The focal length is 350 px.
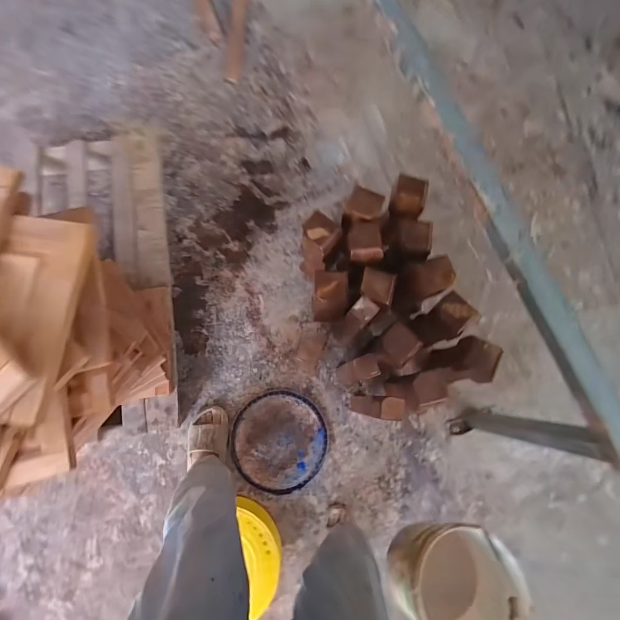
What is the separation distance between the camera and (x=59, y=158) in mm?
1191

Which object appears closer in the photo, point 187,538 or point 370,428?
point 187,538

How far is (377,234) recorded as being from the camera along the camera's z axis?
0.899 m

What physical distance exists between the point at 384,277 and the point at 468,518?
2.630 feet

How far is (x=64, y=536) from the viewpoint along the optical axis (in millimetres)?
1027

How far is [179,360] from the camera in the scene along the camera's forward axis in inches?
44.86

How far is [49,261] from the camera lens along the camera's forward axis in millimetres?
573

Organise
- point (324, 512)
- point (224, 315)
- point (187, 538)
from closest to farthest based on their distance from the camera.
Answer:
point (187, 538)
point (324, 512)
point (224, 315)

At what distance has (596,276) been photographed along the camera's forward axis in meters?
1.275

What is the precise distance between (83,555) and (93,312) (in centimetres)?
82.4

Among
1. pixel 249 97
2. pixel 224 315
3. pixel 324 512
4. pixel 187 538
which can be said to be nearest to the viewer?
pixel 187 538

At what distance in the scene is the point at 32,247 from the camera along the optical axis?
570mm

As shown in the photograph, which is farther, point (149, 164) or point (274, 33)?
point (274, 33)

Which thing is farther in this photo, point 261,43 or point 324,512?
point 261,43

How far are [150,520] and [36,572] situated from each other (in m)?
0.330

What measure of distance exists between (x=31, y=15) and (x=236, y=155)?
976 mm

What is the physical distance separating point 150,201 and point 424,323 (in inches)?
36.89

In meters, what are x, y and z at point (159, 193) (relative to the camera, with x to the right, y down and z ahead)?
(-0.494, -0.384, 1.167)

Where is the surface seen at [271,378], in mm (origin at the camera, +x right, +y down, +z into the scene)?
(-125, 219, 1141)

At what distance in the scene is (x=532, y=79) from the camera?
1.514 meters

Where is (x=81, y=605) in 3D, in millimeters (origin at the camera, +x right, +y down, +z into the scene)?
(-635, 820, 984)

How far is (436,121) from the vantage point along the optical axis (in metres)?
0.727

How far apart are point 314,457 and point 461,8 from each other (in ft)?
6.468
